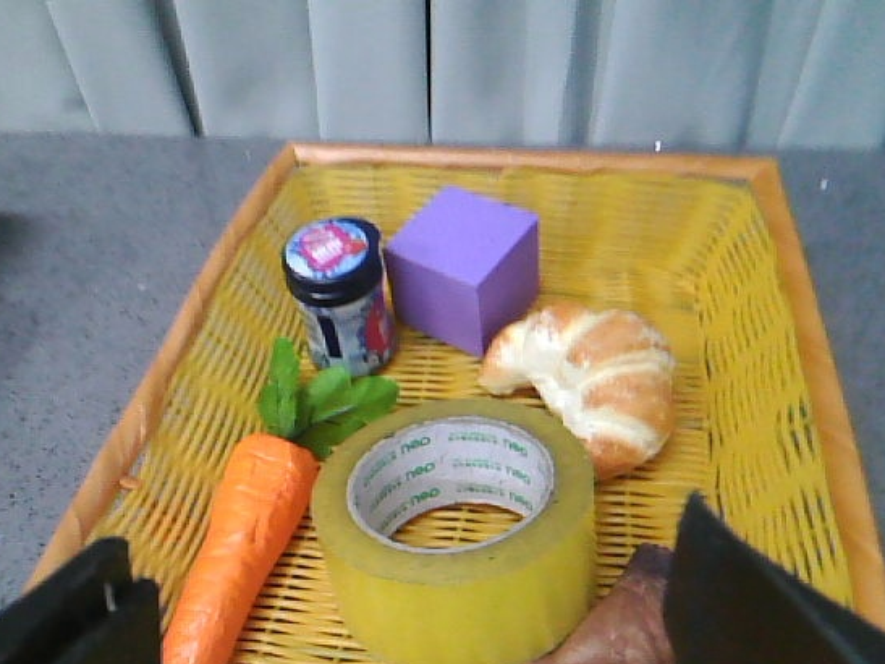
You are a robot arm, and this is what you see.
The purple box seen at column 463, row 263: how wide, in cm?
Maybe 8.5 cm.
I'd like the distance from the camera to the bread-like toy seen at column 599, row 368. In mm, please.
Its depth is about 374 mm.
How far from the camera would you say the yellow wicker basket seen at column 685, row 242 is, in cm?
46.3 cm.
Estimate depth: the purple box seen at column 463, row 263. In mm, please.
The purple box seen at column 463, row 263 sits about 405 mm away.
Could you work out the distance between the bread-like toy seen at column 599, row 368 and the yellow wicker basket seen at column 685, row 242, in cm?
Straight line: 13.6 cm.
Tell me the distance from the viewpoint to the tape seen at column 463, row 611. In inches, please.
Somewhere near 11.0 in.
